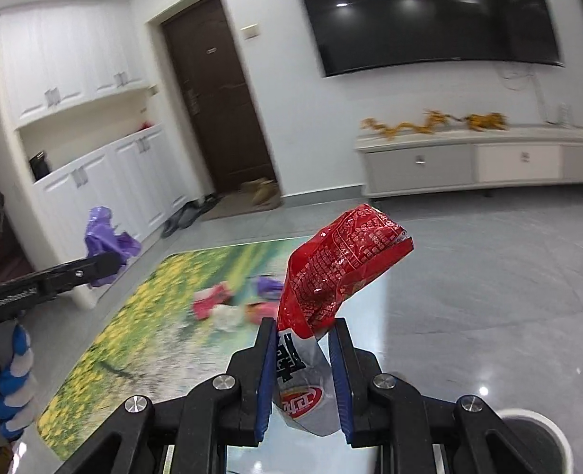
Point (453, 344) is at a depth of 76.3 centimeters.
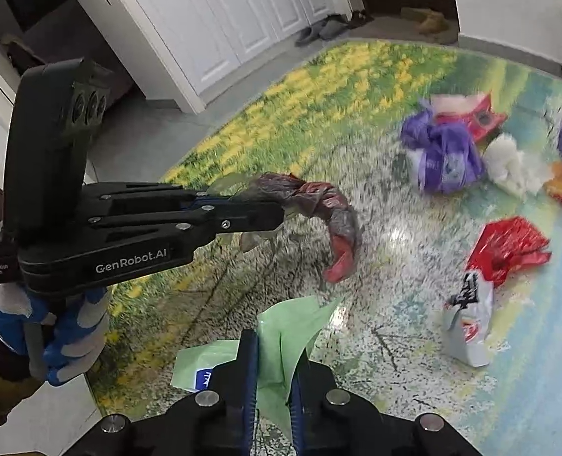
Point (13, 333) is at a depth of 13.0 centimeters.
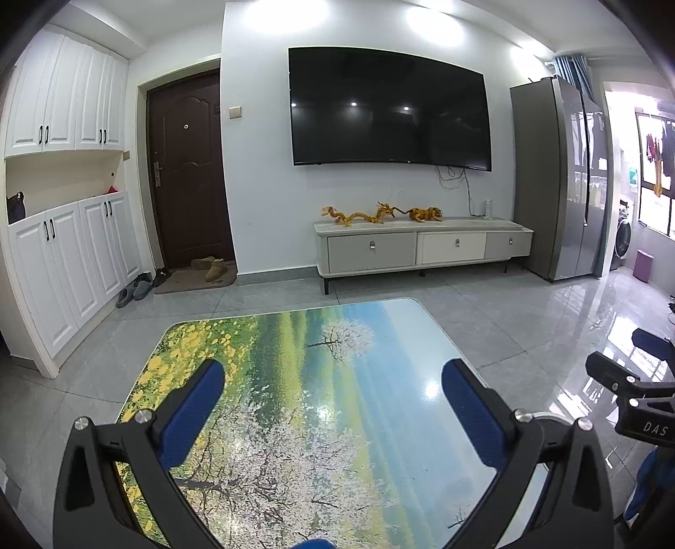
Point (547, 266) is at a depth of 166.7 centimeters.
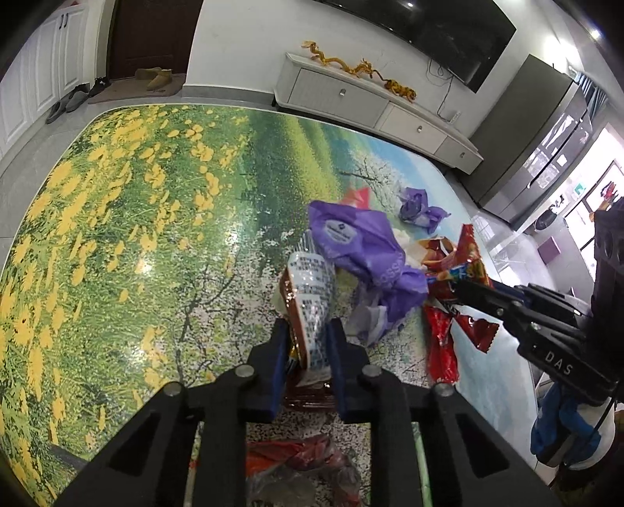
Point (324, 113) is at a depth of 122.3 centimeters.
